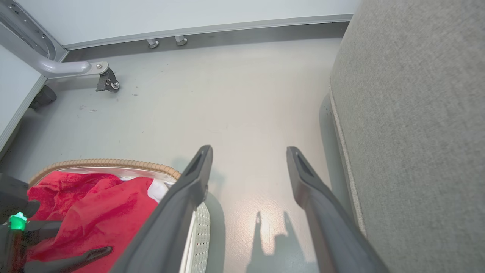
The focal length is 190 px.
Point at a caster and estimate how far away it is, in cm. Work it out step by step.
Pixel: (108, 81)
Opposite edges: (107, 90), (108, 68)
Span in pixels = √((108 - 107)² + (90 - 68)²) = 22 px
True span ≈ 6.3 cm
Distance from the camera = focal length × true span / span in pixels = 190 × 6.3 / 22 = 54.4 cm
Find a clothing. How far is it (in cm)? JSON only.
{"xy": [94, 204], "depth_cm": 23.5}
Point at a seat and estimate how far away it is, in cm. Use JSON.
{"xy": [416, 113], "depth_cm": 13.7}
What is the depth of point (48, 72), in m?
0.498
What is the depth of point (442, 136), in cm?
11.7
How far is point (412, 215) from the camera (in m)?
0.139
